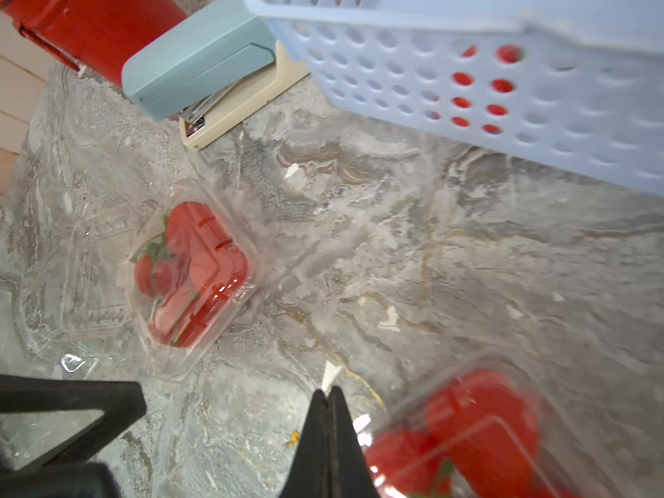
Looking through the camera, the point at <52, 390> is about 0.11 m away.
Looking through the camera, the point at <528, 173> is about 0.15 m away.
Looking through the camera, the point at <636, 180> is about 0.12 m away.
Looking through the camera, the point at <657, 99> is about 0.08 m away.
